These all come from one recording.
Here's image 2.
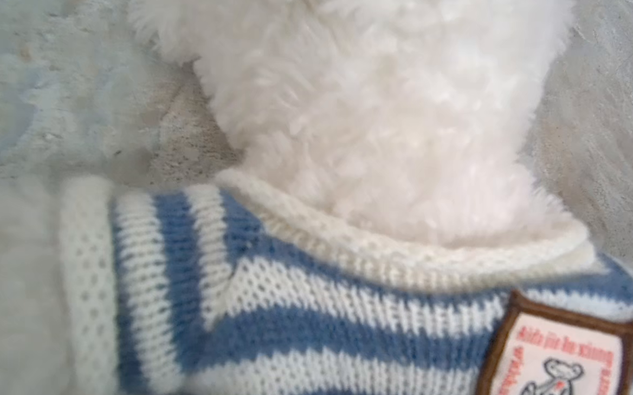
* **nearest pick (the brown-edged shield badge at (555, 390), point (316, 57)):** brown-edged shield badge at (555, 390)
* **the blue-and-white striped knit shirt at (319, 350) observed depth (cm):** 7.3
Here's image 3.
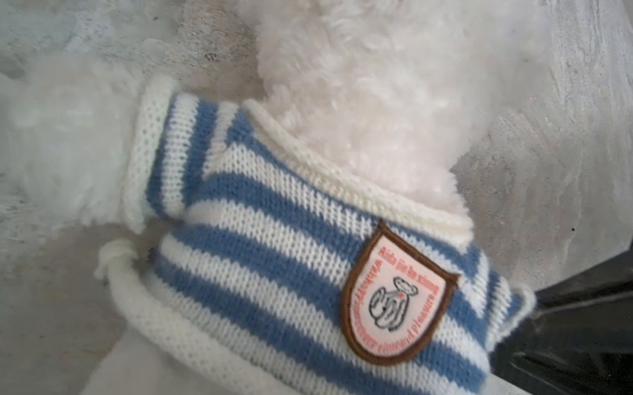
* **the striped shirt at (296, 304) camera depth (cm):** 10.5
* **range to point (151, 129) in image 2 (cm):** 14.4
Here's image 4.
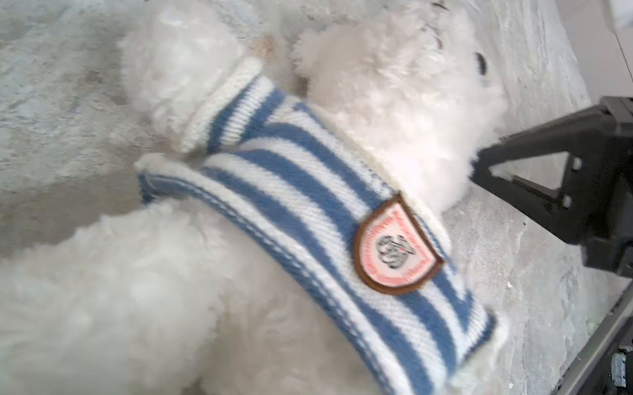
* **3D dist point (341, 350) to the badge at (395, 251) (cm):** 3.7
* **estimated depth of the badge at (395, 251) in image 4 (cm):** 12.4
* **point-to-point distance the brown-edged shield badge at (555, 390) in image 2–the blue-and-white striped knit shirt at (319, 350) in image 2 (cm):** 5.0
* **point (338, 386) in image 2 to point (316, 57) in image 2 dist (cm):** 7.0
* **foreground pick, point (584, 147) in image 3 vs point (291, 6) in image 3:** point (291, 6) in image 3
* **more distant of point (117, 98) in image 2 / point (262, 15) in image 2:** point (117, 98) in image 2
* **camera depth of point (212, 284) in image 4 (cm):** 12.5
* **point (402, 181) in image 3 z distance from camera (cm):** 12.1
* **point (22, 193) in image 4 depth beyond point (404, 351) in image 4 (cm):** 5.9
